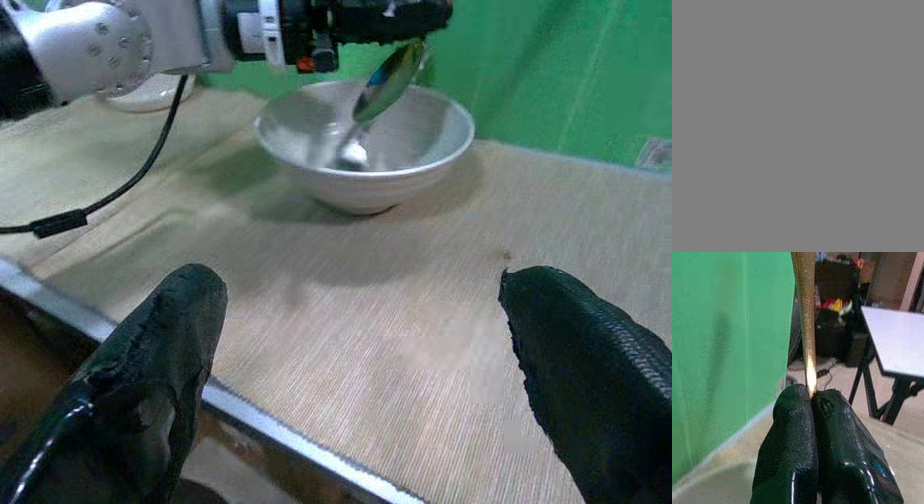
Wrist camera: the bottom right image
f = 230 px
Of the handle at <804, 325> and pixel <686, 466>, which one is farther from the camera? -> Pixel <686, 466>.
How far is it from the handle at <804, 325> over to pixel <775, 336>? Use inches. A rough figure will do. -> 7 in.
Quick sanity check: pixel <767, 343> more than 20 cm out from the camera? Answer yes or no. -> Yes.
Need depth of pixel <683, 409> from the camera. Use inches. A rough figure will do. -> 7 in.
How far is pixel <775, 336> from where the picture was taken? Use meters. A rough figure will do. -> 0.27 m.
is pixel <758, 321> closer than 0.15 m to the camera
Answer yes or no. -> No.
